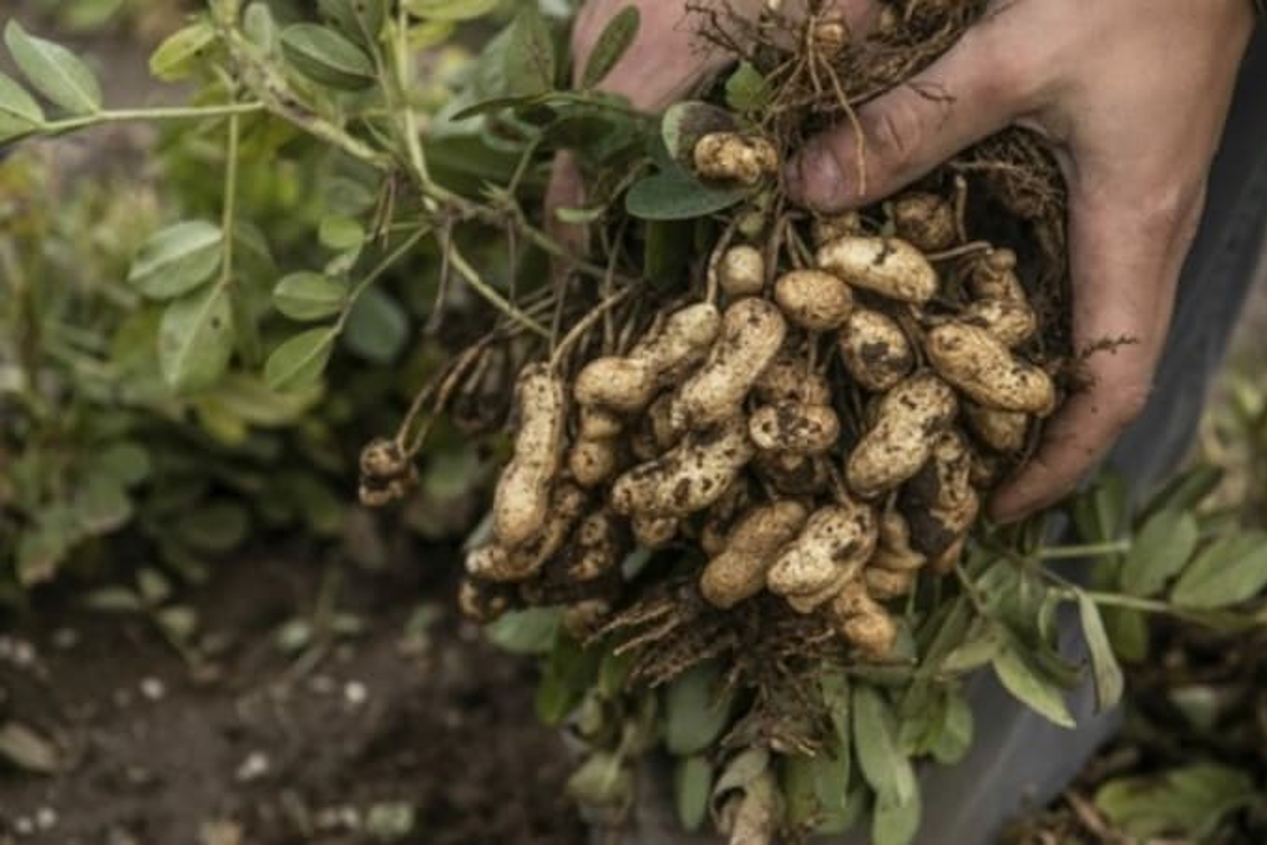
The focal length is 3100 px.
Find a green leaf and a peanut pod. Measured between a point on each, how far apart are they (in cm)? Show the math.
Green leaf: pixel (679, 197), depth ≈ 74.0 cm
Peanut pod: pixel (531, 458), depth ≈ 74.4 cm
Offset in the image plane ≈ 7.2 cm
Depth offset = 74.4 − 74.0 = 0.4 cm
Distance = √(offset in the image plane² + depth offset²) = √(7.2² + 0.4²) = 7.2 cm
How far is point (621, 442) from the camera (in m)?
0.756
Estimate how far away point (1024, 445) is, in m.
0.775
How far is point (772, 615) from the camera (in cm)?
76.8
